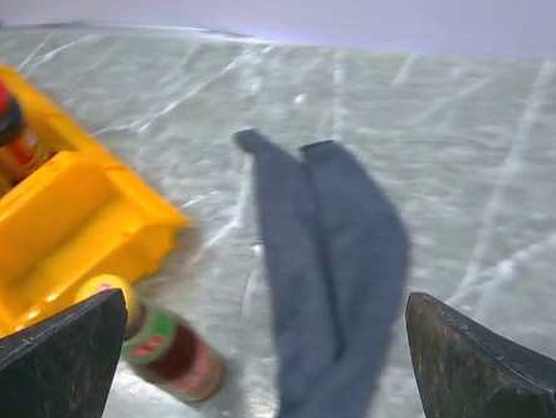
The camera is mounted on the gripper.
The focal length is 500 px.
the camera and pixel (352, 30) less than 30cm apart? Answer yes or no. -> No.
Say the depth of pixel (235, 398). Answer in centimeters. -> Somewhere near 42.0cm.
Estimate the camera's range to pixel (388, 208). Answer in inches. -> I'd say 19.1in.
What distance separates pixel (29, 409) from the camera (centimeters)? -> Maybe 9.4cm.
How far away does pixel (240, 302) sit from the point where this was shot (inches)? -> I'd estimate 18.3in.
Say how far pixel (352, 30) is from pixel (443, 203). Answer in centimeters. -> Approximately 25.5cm.
